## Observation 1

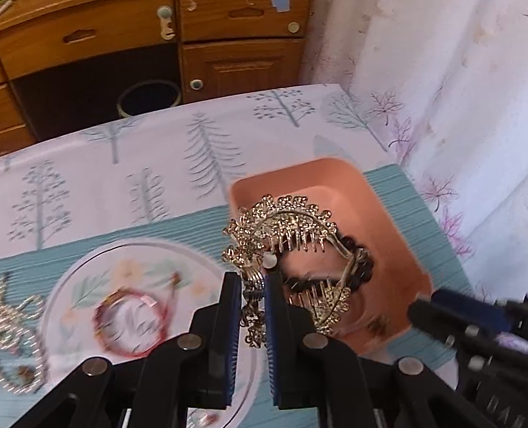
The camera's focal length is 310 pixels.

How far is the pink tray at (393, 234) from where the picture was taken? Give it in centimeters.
26.3
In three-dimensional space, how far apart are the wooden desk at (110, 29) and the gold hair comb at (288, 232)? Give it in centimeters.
73.3
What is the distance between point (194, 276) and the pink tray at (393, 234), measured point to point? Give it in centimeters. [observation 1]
18.2
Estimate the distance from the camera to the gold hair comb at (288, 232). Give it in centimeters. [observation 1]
13.8
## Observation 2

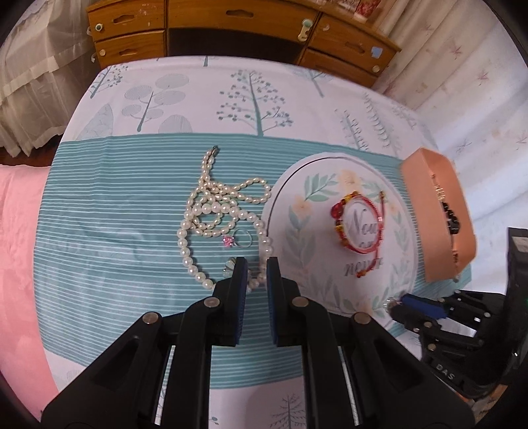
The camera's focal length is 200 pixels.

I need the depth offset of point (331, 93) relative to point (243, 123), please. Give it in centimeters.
6.0
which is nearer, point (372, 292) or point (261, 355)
point (261, 355)
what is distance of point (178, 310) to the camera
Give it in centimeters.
12.9
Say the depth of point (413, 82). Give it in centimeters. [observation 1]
51.6
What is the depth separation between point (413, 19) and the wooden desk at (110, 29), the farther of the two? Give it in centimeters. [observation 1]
16.6
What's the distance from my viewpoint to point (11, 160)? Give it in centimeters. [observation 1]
31.2
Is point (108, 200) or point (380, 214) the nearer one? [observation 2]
point (108, 200)
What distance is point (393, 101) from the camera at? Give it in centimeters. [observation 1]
59.6
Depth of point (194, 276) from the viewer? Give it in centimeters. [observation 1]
26.8
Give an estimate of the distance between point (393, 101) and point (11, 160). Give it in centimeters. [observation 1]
70.5
